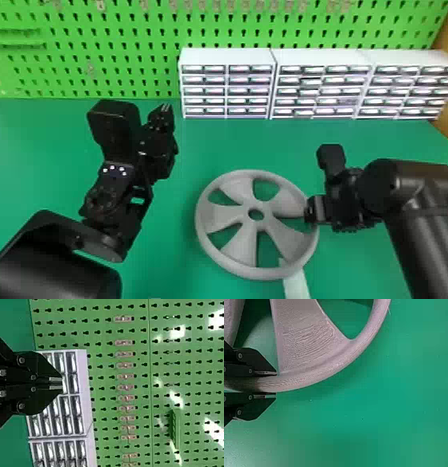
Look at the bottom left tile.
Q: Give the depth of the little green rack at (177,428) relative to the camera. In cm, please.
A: 74.2
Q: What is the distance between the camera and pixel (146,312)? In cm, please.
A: 72.1
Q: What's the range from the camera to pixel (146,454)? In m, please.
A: 0.856
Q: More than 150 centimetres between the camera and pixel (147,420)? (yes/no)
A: No
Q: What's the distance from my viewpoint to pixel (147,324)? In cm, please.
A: 73.0
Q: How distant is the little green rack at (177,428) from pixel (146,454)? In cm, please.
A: 22.5
